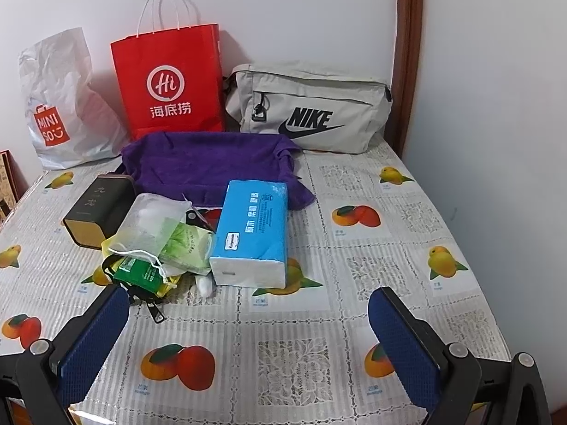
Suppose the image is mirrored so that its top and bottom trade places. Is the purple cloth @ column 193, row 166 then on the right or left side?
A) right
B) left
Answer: B
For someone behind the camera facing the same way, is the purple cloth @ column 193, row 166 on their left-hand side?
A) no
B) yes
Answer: B
